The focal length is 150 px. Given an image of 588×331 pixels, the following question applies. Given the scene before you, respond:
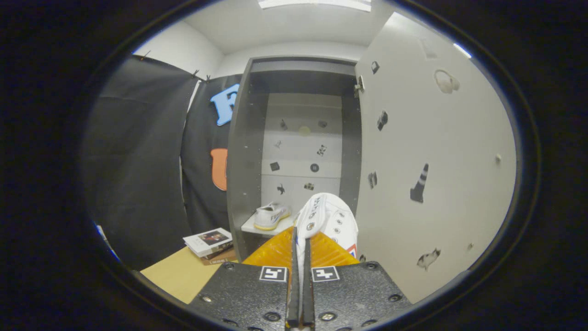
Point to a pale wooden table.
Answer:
(177, 273)

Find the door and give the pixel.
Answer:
(437, 161)

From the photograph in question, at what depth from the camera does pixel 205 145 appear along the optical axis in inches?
34.07

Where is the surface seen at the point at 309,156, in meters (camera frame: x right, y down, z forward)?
(0.047, -0.075, 0.634)

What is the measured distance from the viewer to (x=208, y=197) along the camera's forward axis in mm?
854

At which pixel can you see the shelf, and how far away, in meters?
[251,225], 0.415 meters

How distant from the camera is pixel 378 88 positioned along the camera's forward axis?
0.24 m

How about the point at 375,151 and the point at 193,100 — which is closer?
the point at 375,151

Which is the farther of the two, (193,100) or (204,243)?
(193,100)

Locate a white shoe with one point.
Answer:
[329,218]

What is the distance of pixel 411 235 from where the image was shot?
149 mm

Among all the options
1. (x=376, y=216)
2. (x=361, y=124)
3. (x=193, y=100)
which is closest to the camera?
(x=376, y=216)

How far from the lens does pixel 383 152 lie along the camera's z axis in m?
0.26

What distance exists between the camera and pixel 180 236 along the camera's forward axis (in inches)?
29.76

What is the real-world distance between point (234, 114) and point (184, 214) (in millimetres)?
988

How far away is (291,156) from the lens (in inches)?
25.07

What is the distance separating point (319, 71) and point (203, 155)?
2.913 ft

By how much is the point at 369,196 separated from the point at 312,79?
476 mm

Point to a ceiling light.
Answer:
(316, 3)

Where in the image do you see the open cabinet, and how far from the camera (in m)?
[244,152], 0.440 m

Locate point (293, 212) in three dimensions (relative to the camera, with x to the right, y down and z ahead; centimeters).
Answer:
(-2.2, 19.3, 60.5)

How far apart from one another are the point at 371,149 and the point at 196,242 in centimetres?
82.1

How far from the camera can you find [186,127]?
2.758 feet
